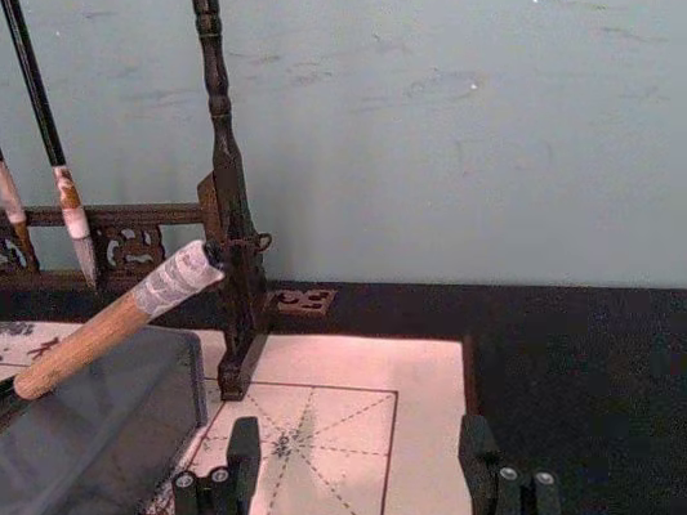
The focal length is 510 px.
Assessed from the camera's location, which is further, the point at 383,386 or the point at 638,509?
the point at 383,386

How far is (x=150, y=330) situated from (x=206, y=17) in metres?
0.163

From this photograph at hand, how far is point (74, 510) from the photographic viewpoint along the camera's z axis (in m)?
0.178

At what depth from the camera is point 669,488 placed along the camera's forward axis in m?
0.229

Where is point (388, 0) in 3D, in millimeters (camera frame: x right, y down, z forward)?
(30, -173, 345)

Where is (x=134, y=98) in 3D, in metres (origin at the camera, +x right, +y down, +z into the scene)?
(-0.167, -0.128, 0.406)

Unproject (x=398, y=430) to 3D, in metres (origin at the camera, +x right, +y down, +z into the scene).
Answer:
(0.030, 0.093, 0.271)

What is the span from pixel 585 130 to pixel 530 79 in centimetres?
5.4

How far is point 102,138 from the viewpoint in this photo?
425 mm

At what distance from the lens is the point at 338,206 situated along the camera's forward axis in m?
0.416

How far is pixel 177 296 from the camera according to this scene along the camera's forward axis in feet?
0.544

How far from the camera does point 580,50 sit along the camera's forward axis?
339 millimetres

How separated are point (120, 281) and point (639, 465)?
31.6 centimetres

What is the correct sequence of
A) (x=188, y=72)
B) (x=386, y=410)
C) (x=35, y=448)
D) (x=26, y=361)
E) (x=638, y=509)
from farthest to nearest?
(x=188, y=72) → (x=26, y=361) → (x=386, y=410) → (x=638, y=509) → (x=35, y=448)

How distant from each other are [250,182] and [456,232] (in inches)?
6.79

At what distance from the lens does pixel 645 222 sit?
1.244 feet

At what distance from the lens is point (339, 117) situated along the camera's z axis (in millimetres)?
385

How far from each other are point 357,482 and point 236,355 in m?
0.106

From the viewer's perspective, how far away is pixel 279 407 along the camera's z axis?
0.964 ft

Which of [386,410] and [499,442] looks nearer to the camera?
[499,442]

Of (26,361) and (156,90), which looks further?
(156,90)

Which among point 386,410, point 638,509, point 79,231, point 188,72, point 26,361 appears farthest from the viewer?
point 188,72

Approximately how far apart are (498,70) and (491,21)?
0.104 feet
